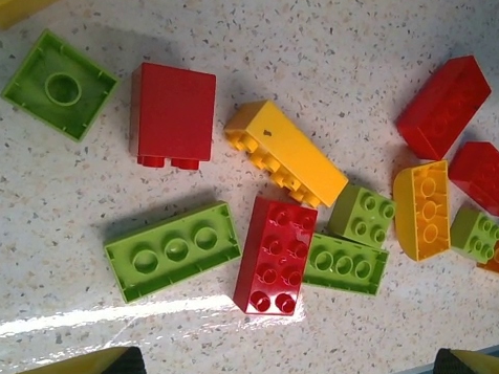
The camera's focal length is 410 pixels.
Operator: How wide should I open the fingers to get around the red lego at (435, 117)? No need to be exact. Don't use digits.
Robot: thirty-seven millimetres
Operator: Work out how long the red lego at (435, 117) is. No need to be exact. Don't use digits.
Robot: sixty-eight millimetres
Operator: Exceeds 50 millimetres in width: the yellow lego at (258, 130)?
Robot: no
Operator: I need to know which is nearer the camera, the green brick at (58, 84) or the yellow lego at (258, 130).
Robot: the green brick
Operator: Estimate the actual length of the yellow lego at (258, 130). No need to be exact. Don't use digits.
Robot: sixty-nine millimetres
